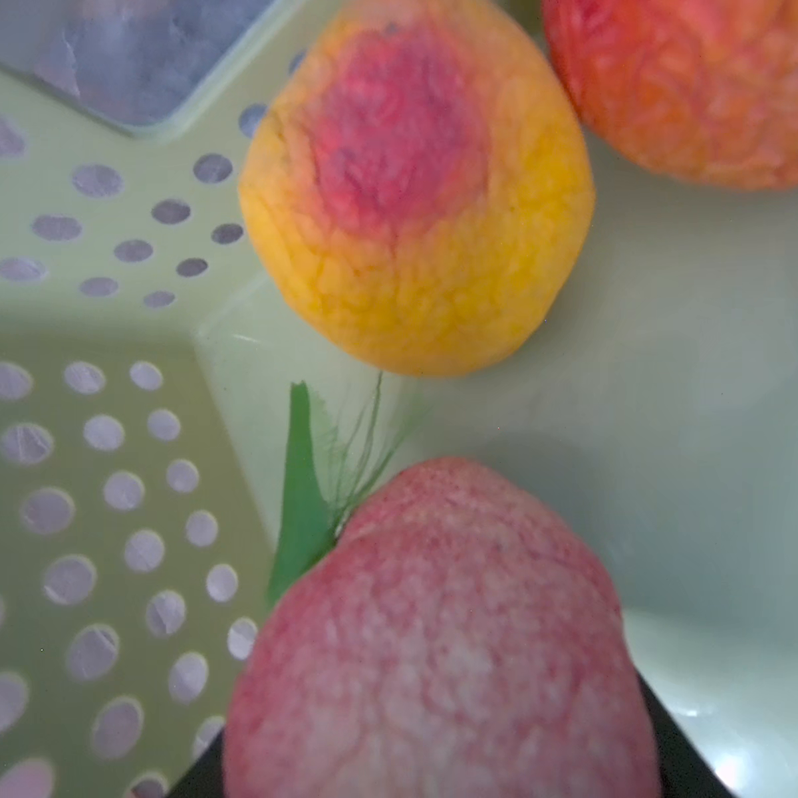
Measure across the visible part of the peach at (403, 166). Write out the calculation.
Physical size ≈ 5.3 cm
Endpoints: (286, 85), (565, 279)
Size in pixels = √((565 − 286)² + (279 − 85)²) = 340 px
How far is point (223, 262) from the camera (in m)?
0.127
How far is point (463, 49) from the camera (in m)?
0.063
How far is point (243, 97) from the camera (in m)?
0.091
